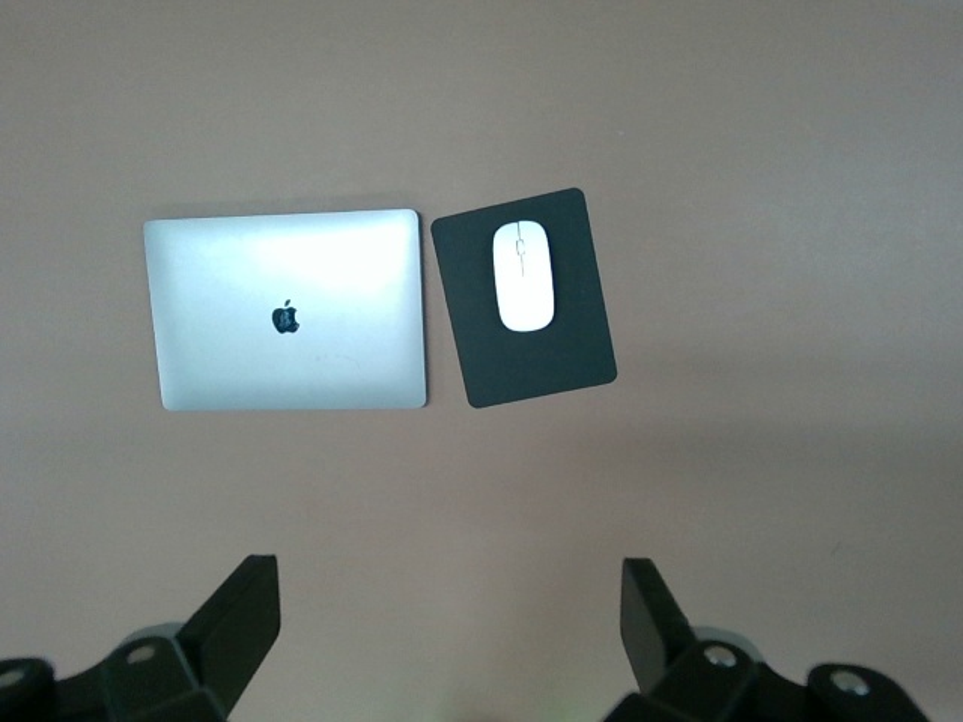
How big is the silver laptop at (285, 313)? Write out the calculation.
Physical size ≈ 30.2 cm
Endpoints: (154, 319), (422, 307)
Apparent size = sqrt((422 - 154)^2 + (319 - 307)^2) = 268 px
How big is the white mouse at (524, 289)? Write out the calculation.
Physical size ≈ 11.3 cm
Endpoints: (517, 221), (529, 332)
Apparent size = sqrt((529 - 517)^2 + (332 - 221)^2) = 112 px
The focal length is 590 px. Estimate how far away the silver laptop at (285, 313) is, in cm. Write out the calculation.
Depth = focal length * physical size / apparent size = 590 * 30.2 / 268 = 66.5 cm
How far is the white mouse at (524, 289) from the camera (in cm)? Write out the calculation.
Depth = focal length * physical size / apparent size = 590 * 11.3 / 112 = 59.5 cm
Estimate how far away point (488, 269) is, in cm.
61.8
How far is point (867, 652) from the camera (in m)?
0.66
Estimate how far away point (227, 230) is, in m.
0.62
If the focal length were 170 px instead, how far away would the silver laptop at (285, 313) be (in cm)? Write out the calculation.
Depth = focal length * physical size / apparent size = 170 * 30.2 / 268 = 19.2 cm
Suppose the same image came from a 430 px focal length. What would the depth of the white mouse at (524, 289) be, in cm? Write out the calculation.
Depth = focal length * physical size / apparent size = 430 * 11.3 / 112 = 43.4 cm
